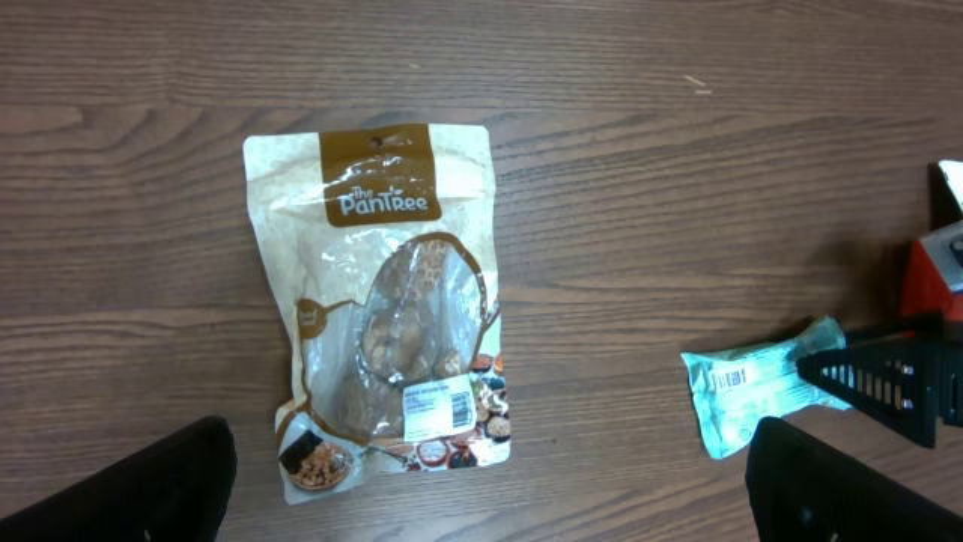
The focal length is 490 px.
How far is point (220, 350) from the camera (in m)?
0.309
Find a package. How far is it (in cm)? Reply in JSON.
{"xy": [372, 197], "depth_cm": 29.6}
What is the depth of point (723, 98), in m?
0.374
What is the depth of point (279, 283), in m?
0.285
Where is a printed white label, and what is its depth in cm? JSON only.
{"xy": [440, 401], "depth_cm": 31.4}
